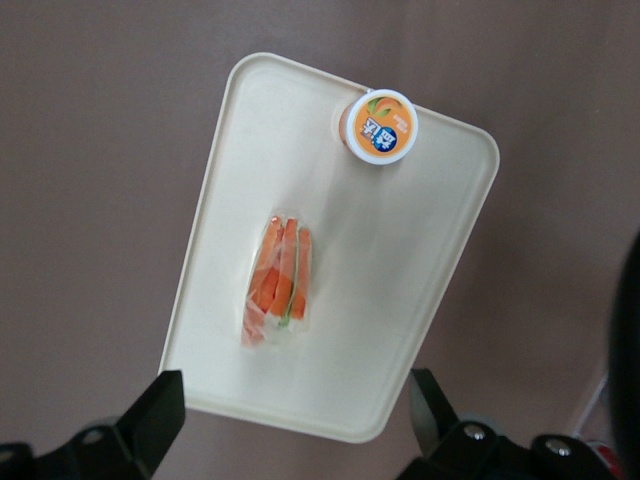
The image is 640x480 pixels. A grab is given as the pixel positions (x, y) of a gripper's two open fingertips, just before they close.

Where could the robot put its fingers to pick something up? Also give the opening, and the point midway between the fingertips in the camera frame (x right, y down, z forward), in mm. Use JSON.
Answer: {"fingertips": [[239, 272], [319, 293]], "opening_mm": 68, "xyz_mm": [-36, 35, 318]}

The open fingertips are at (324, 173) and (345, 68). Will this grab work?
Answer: No

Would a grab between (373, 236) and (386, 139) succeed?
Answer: No

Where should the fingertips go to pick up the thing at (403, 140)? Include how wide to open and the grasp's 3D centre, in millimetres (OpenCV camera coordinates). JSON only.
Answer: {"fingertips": [[370, 174], [378, 79]], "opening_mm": 74, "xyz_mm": [40, -91, 310]}

